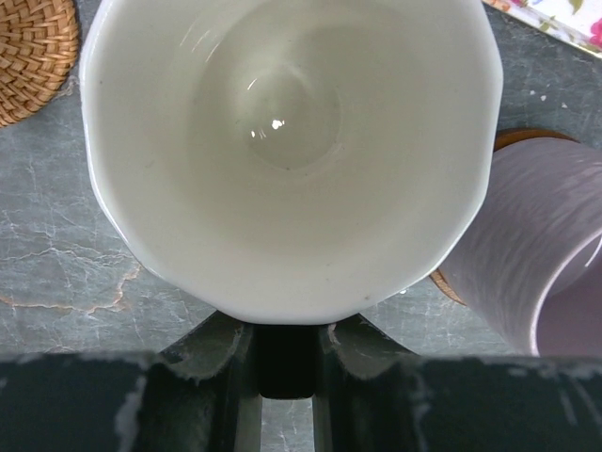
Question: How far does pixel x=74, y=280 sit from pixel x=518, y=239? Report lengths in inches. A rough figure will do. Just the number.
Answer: 9

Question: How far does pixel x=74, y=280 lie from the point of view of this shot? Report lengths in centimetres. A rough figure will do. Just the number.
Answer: 23

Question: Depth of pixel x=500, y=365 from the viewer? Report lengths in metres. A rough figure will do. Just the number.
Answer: 0.03

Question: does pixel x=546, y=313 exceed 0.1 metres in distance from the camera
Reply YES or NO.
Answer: YES

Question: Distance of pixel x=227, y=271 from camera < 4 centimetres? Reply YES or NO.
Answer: NO

